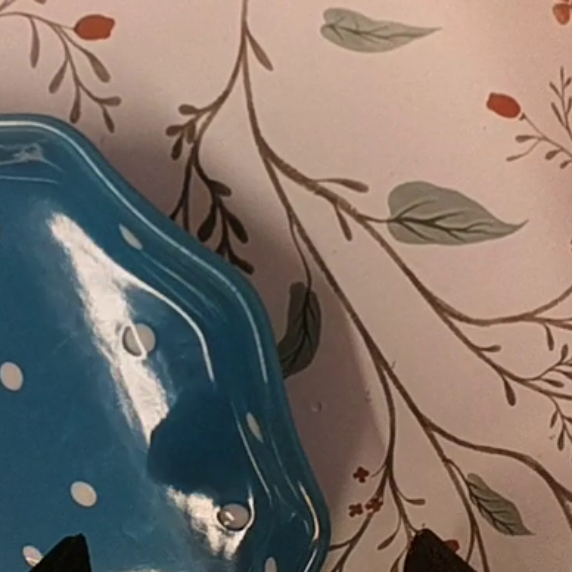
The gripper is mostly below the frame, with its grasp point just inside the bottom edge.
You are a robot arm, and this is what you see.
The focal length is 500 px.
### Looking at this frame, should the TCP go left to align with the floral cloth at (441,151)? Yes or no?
no

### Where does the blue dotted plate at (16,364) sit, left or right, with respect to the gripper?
Left, that's it.

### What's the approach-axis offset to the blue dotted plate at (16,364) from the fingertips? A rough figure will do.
The blue dotted plate at (16,364) is 4 centimetres ahead.

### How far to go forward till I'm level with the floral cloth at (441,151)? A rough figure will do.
4 centimetres ahead.

